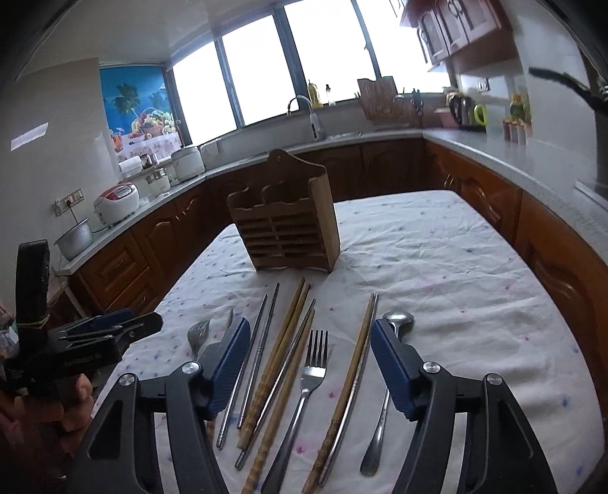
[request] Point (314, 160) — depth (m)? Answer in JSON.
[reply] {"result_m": 1.259}
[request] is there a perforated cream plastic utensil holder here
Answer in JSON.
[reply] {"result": false}
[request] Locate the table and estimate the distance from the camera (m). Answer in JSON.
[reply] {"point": [456, 266], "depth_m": 0.279}
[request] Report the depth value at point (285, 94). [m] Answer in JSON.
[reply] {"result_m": 1.656}
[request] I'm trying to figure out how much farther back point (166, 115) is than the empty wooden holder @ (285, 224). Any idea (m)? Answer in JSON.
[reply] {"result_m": 1.399}
